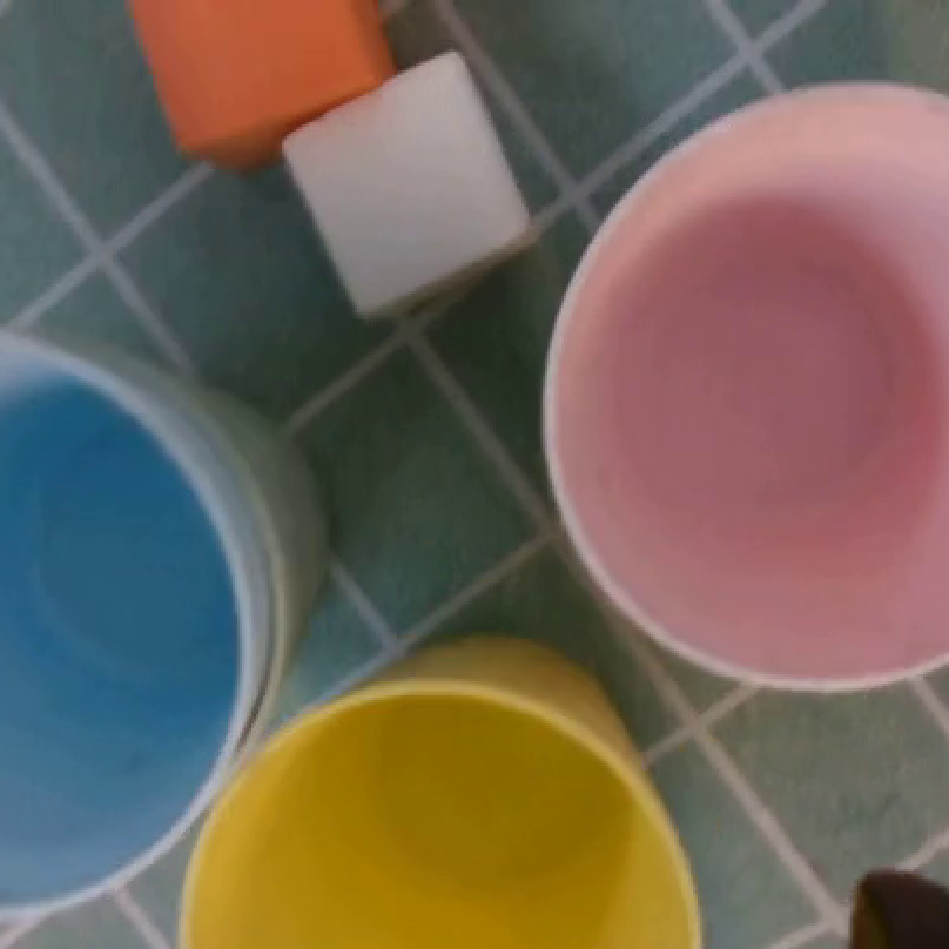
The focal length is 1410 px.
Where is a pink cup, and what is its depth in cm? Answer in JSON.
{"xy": [842, 379], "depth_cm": 25.7}
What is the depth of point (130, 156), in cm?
26.7
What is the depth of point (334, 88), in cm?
22.9
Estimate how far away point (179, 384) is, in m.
0.20
